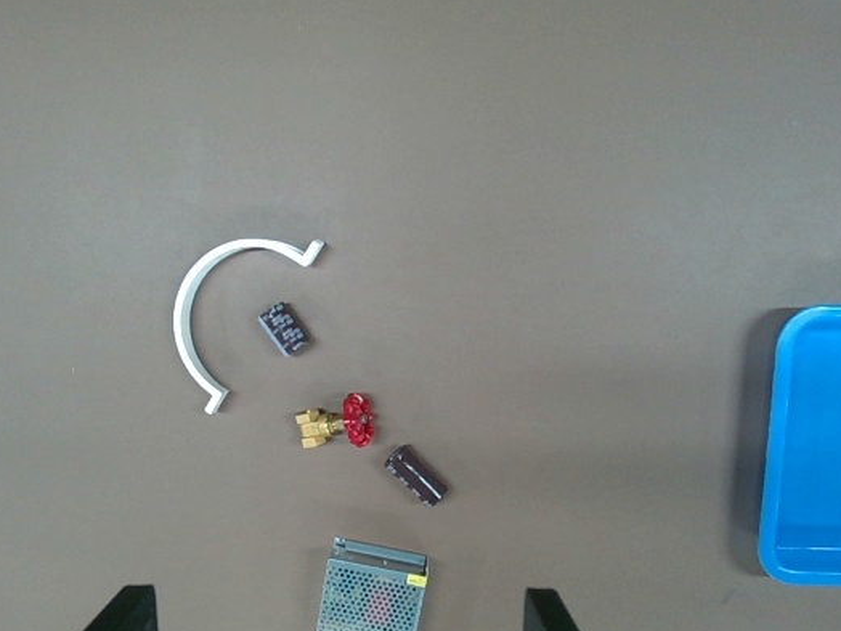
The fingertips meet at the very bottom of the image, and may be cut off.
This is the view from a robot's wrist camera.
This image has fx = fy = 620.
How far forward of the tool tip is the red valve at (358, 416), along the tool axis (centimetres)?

41.7 cm

